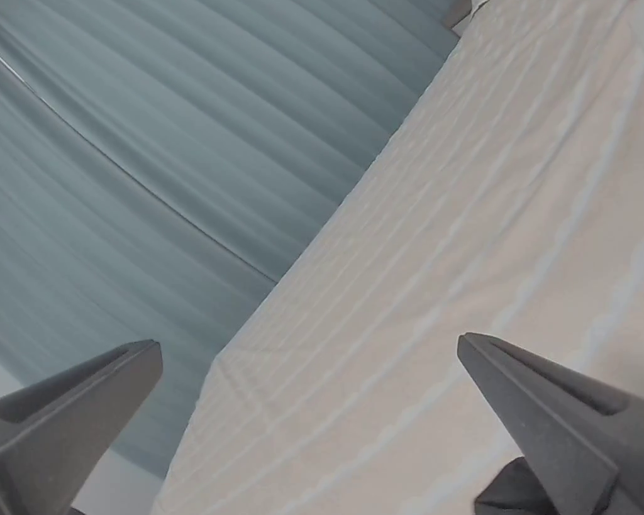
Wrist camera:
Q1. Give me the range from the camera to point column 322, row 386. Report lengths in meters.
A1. ~0.435 meters.

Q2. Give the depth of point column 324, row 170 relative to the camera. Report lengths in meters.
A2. ~1.272 meters.

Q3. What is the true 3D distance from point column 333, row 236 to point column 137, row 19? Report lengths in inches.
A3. ~48.2 inches.

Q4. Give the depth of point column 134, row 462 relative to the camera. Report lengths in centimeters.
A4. ~177.2 centimeters.

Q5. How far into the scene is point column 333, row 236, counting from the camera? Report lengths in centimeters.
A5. ~86.0 centimeters.

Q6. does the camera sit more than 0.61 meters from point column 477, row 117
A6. No.

